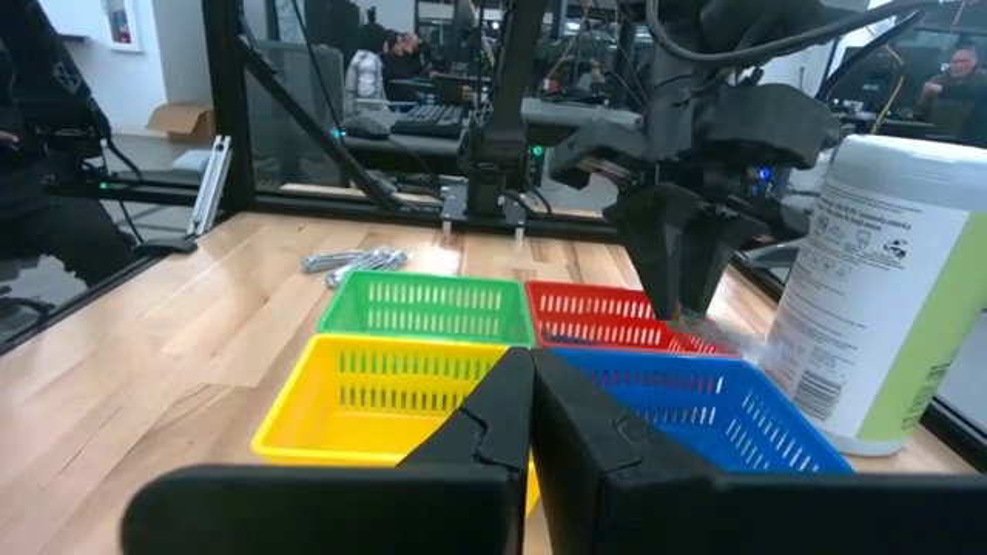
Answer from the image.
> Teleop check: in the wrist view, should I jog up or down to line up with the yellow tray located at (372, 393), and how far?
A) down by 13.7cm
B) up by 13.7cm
A) down by 13.7cm
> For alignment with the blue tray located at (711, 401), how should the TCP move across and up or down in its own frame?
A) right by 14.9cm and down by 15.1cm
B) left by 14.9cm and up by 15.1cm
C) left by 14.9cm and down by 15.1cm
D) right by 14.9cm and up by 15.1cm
A) right by 14.9cm and down by 15.1cm
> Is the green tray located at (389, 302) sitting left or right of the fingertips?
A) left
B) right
A) left
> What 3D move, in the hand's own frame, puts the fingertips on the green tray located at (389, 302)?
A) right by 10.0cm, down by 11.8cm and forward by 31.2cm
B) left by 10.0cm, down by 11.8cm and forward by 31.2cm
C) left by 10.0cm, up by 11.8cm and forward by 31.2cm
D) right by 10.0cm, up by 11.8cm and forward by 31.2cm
B) left by 10.0cm, down by 11.8cm and forward by 31.2cm
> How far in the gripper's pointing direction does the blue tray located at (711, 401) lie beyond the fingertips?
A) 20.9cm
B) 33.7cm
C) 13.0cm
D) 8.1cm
A) 20.9cm
